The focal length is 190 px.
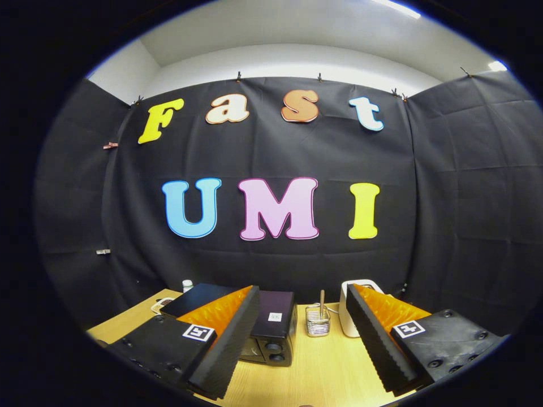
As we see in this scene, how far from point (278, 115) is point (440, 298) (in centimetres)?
146.6

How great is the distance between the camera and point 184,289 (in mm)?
543

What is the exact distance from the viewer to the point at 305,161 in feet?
2.780

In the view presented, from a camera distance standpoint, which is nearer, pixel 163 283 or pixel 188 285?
pixel 188 285

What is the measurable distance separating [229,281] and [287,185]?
604 mm

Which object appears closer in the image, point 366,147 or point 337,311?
point 337,311

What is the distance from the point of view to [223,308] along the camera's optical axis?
101mm

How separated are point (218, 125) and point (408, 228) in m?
1.214

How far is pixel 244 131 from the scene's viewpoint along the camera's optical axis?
2.813 ft

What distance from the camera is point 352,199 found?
0.835m

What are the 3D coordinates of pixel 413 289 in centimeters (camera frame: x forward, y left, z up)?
(76.3, -83.8, -61.0)

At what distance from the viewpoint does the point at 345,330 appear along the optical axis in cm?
41.2

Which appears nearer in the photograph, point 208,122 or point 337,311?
point 337,311

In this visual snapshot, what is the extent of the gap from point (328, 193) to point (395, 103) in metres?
0.904

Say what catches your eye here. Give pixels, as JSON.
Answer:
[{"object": "light wooden tabletop", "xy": [321, 367]}, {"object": "white rounded appliance", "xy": [347, 320]}, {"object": "small white-capped bottle", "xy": [188, 285]}]

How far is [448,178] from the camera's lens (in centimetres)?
62.6

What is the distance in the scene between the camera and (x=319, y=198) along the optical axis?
83.8 cm

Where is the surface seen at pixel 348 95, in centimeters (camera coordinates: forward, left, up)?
(85.9, -41.7, 75.6)
